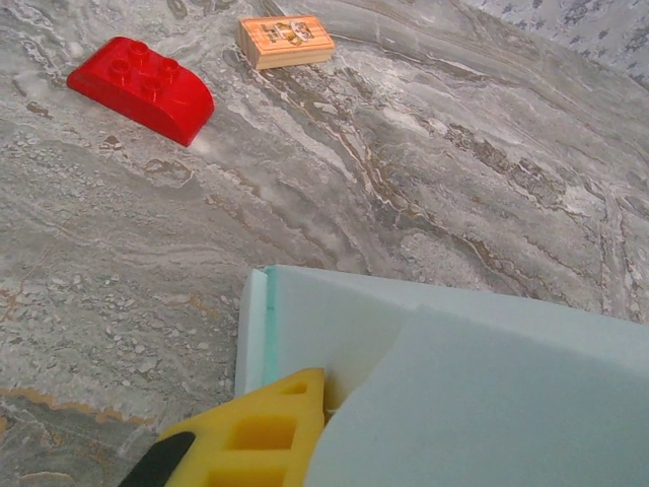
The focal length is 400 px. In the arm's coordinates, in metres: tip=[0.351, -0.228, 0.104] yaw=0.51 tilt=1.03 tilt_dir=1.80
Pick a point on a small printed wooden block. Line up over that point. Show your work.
Small printed wooden block: pixel (271, 41)
Going straight down, the gripper lands at: (245, 426)
Gap right in the picture ≈ -0.014 m (measured parallel to the ground, though from here the point appears right of the landing spot)
Gap up in the picture ≈ 0.217 m
Picture right, in the arm's axes = (cos(yaw), sin(yaw)) = (cos(0.51), sin(0.51)) = (0.873, 0.488)
Picture up, in the arm's axes = (-sin(yaw), cos(yaw)) = (-0.488, 0.873)
Move = gap right * picture right + gap up * picture up = -0.014 * (0.873, 0.488) + 0.217 * (-0.488, 0.873) = (-0.118, 0.183) m
New position = tip + move = (0.351, -0.228) + (-0.118, 0.183) = (0.233, -0.045) m
Length of the move = sqrt((-0.118)^2 + 0.183^2) = 0.218 m
Lined up already (within 0.02 m)? 0.218 >= 0.02, so no
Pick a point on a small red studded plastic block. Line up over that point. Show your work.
Small red studded plastic block: pixel (140, 83)
Going straight down, the gripper lands at: (245, 426)
Gap right in the picture ≈ -0.073 m
Gap up in the picture ≈ 0.145 m
Picture right, in the arm's axes = (cos(yaw), sin(yaw)) = (cos(0.51), sin(0.51)) = (0.873, 0.488)
Picture up, in the arm's axes = (-sin(yaw), cos(yaw)) = (-0.488, 0.873)
Move = gap right * picture right + gap up * picture up = -0.073 * (0.873, 0.488) + 0.145 * (-0.488, 0.873) = (-0.134, 0.091) m
New position = tip + move = (0.351, -0.228) + (-0.134, 0.091) = (0.217, -0.137) m
Length of the move = sqrt((-0.134)^2 + 0.091^2) = 0.162 m
Lined up already (within 0.02 m)? 0.162 >= 0.02, so no
